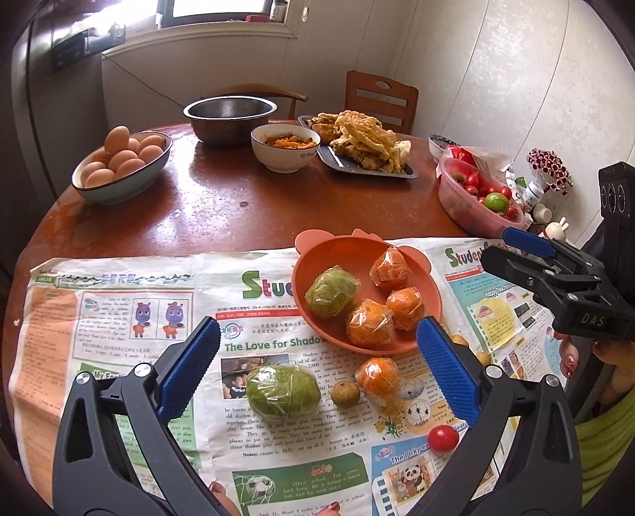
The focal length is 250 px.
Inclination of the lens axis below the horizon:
48 degrees
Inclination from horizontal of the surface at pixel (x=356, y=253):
40 degrees
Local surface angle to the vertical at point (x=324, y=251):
45 degrees
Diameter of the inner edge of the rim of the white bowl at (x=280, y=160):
107 millimeters
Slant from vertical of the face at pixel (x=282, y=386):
74 degrees
